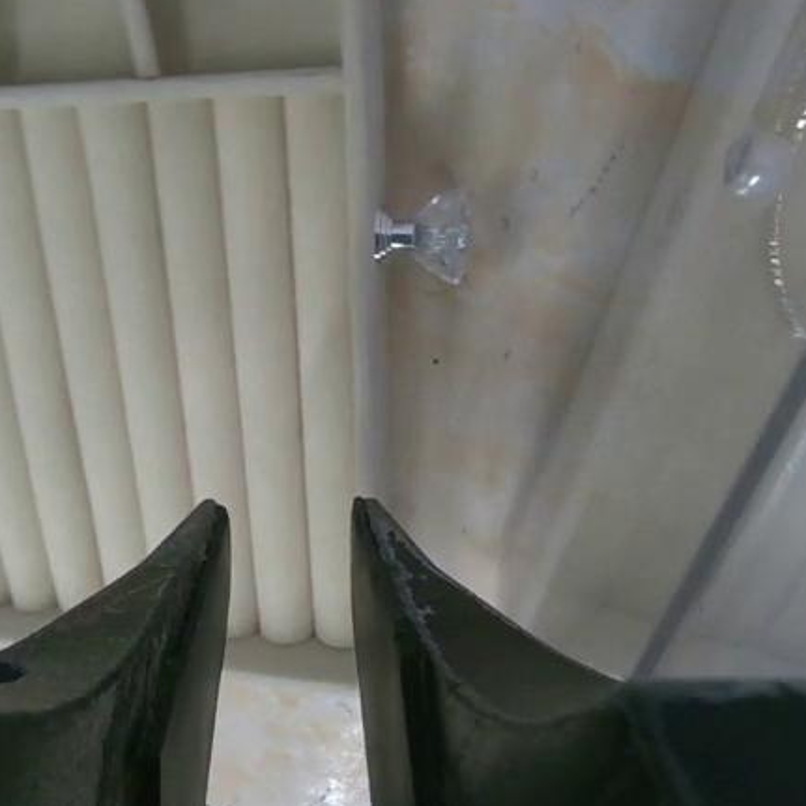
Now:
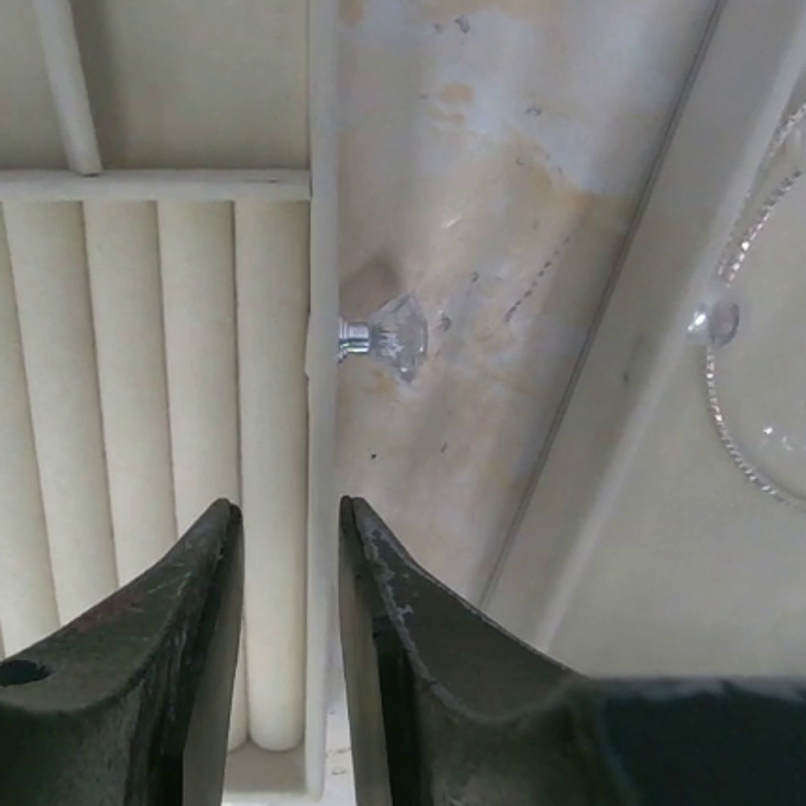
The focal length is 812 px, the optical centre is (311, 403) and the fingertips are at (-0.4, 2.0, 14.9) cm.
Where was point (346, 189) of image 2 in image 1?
[400, 85]
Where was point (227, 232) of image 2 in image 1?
[277, 128]
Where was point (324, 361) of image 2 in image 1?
[364, 257]
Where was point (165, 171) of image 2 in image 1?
[223, 73]
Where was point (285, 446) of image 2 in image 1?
[338, 345]
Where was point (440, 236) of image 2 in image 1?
[499, 132]
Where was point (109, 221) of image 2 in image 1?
[170, 121]
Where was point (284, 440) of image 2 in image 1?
[337, 339]
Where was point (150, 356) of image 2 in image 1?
[211, 254]
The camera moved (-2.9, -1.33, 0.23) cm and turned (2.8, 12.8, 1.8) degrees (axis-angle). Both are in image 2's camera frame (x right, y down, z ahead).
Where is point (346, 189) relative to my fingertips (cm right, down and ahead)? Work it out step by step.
Match in image 1: (400, 85)
Lens distortion: small
With the camera's turn undone = (400, 85) rotated by (-2.8, -12.8, -1.8) degrees = (209, 130)
Disparity in x = 209 - 346 = -137 px
Pixels from centre = 209 - 311 = -102 px
Depth = (focal length · move right - pixels from centre · move ahead) / disparity = (812 · (-2.9) - (-102) · 0.23) / (-137) = (-2354.8 - (-23.46)) / (-137) = -2331.34 / (-137) = 17.0 cm
Right of the camera = (x - centre x) · depth / focal length = (346 - 311) · 17.0 / 812 = 0.7 cm
Down from the camera = (y - centre y) · depth / focal length = (189 - 403) · 17.0 / 812 = -4.5 cm
Offset = (right, down, depth) - fingertips = (0.7, -4.5, 17.0) - (-0.4, 2.0, 14.9) = (1.1, -6.5, 2.1) cm
Would the fingertips close on that exact spot? no
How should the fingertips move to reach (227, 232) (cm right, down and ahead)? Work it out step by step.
Match in image 1: (277, 128)
Lens distortion: small
With the camera's turn undone = (277, 128) rotated by (-2.8, -12.8, -1.8) degrees = (84, 167)
Disparity in x = 84 - 227 = -143 px
Pixels from centre = 84 - 311 = -227 px
Depth = (focal length · move right - pixels from centre · move ahead) / disparity = (812 · (-2.9) - (-227) · 0.23) / (-143) = (-2354.8 - (-52.21)) / (-143) = -2302.59 / (-143) = 16.1 cm
Right of the camera = (x - centre x) · depth / focal length = (227 - 311) · 16.1 / 812 = -1.7 cm
Down from the camera = (y - centre y) · depth / focal length = (232 - 403) · 16.1 / 812 = -3.4 cm
Offset = (right, down, depth) - fingertips = (-1.7, -3.4, 16.1) - (-0.4, 2.0, 14.9) = (-1.3, -5.4, 1.2) cm
Would the fingertips close on that exact spot? no
